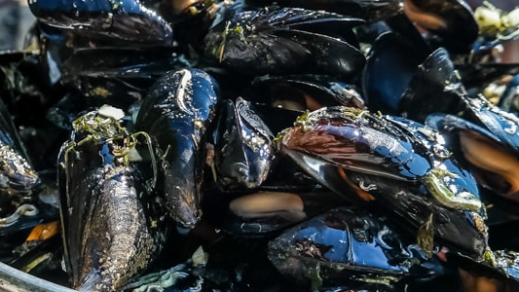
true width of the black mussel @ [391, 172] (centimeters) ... 3.0
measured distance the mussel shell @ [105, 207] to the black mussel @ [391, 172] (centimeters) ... 9.3
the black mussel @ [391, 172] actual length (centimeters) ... 7.1
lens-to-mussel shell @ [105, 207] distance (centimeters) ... 33.0
